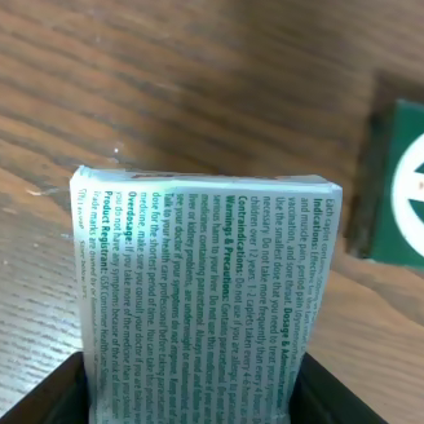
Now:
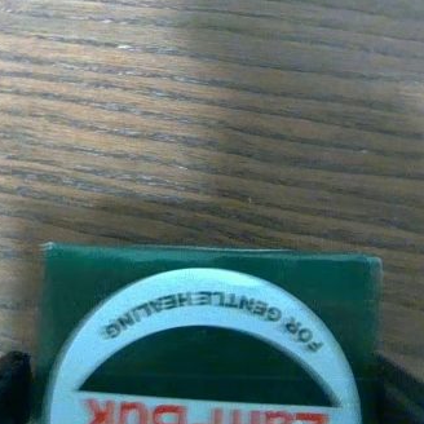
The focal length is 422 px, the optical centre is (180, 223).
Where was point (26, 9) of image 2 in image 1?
out of view
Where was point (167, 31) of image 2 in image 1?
out of view
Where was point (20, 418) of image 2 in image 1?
on the gripper
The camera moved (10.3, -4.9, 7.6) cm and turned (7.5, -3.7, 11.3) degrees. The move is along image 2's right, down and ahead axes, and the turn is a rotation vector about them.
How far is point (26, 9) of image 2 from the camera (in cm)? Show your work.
Match in image 1: out of view, so can't triangulate
Depth by eye ≈ 11.4 cm
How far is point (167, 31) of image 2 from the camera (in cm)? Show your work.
Match in image 1: out of view, so can't triangulate
Depth by eye ≈ 11.2 cm
